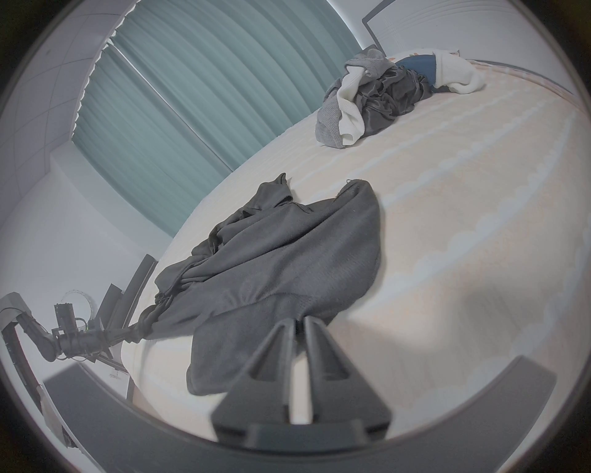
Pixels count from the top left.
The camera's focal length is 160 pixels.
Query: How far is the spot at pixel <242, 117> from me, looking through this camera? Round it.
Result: About 1.23 meters.
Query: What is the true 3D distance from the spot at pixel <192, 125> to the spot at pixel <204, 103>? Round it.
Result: About 0.26 meters.
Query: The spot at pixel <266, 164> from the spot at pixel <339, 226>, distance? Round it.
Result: About 0.53 meters.
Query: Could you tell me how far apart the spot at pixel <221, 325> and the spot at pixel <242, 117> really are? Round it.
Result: About 1.67 meters.
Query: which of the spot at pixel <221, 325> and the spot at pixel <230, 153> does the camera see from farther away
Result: The spot at pixel <230, 153>.
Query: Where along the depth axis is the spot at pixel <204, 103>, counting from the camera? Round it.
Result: About 1.08 meters.
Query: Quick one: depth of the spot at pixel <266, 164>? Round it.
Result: About 0.56 meters.
